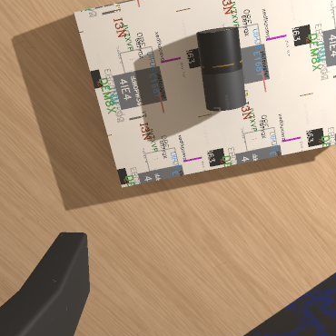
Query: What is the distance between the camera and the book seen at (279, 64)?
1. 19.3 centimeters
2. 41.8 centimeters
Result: 2. 41.8 centimeters
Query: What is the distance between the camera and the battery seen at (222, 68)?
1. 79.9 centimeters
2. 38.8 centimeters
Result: 2. 38.8 centimeters
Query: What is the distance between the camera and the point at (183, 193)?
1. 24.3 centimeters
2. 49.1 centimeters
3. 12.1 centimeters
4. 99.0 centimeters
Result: 2. 49.1 centimeters
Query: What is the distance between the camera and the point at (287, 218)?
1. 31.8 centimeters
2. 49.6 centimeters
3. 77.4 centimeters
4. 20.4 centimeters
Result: 2. 49.6 centimeters
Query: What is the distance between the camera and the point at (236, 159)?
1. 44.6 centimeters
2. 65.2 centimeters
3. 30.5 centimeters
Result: 1. 44.6 centimeters
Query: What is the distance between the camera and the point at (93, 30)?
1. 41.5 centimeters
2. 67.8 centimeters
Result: 1. 41.5 centimeters
